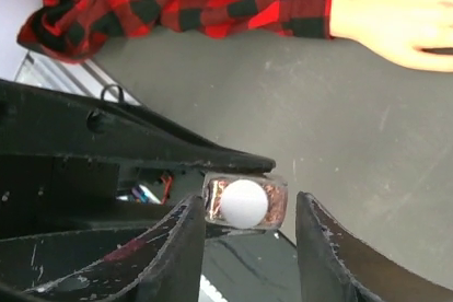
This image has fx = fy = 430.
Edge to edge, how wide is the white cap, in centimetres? 1.9 cm
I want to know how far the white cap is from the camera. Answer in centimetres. 16.8 cm
